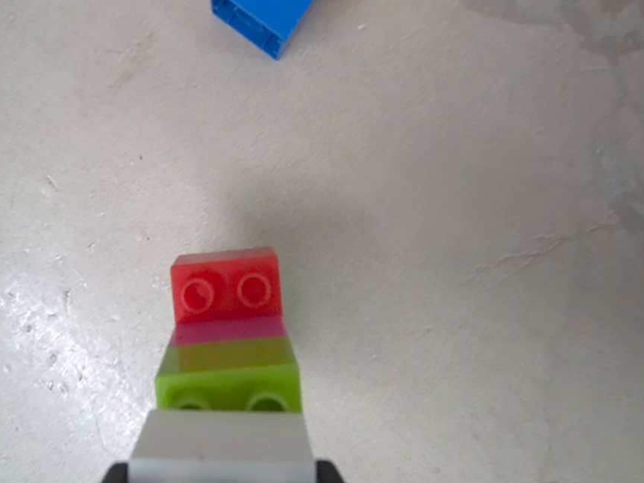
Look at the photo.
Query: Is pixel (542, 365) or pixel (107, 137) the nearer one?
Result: pixel (107, 137)
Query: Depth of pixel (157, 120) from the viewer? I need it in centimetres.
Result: approximately 19.0 cm
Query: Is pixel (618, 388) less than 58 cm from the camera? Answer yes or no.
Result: yes
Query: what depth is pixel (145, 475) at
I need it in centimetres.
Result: approximately 8.5 cm
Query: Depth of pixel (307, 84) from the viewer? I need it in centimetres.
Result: approximately 19.9 cm
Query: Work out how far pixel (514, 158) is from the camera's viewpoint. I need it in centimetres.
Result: approximately 21.8 cm
